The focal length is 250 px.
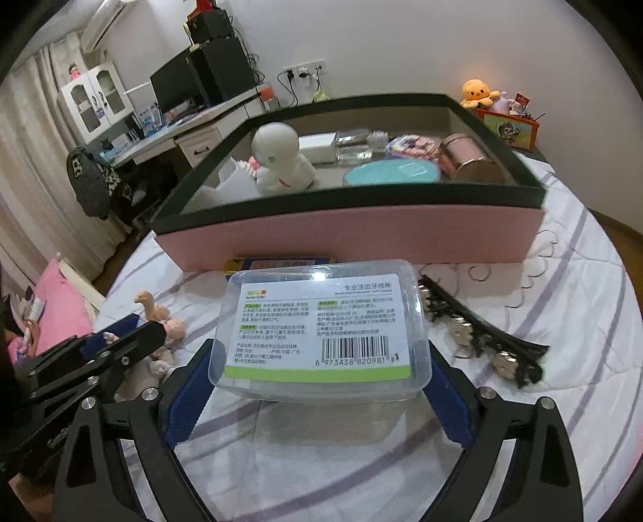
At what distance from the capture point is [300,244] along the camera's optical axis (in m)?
0.15

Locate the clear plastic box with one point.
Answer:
(322,333)

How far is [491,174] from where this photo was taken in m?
0.13

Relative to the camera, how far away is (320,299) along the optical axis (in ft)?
0.33

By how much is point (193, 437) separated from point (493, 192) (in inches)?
8.49

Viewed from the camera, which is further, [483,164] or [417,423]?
[483,164]

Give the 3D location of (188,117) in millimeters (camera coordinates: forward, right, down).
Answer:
(1054, -723, -891)

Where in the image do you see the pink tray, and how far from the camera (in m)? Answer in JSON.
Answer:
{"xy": [350, 237], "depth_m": 0.144}

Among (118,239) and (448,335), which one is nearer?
(448,335)

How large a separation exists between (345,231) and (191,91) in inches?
66.35

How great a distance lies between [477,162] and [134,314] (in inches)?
10.94

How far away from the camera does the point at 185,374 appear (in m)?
0.08

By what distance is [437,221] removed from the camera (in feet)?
0.40

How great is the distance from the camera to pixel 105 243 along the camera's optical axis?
177.3cm

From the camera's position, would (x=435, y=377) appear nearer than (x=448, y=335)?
Yes

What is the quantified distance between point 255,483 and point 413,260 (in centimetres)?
15.9

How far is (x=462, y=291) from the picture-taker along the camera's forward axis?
13.2 centimetres

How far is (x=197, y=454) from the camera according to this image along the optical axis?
103 millimetres

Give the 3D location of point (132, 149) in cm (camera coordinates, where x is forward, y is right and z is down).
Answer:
(135.6, -144.5, -99.4)
